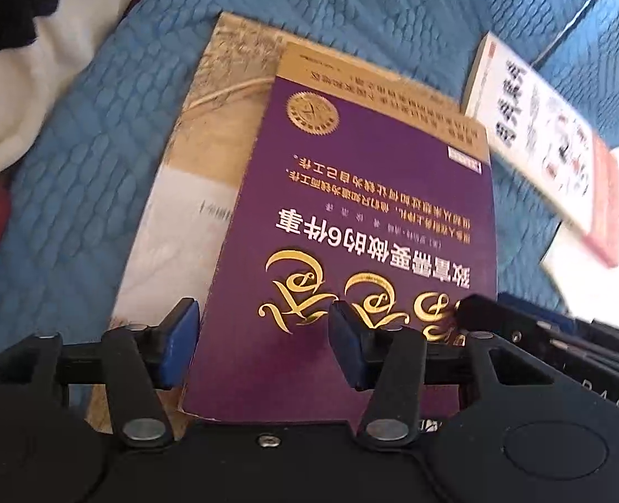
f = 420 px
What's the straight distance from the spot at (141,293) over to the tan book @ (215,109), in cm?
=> Around 11.1 cm
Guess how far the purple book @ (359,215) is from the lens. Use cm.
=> Around 20.7 cm
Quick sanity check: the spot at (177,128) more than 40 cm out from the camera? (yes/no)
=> No
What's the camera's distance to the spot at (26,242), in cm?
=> Around 16.4 cm
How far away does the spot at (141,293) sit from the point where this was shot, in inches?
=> Around 6.9 in
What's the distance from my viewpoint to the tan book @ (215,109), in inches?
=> Around 8.7 in
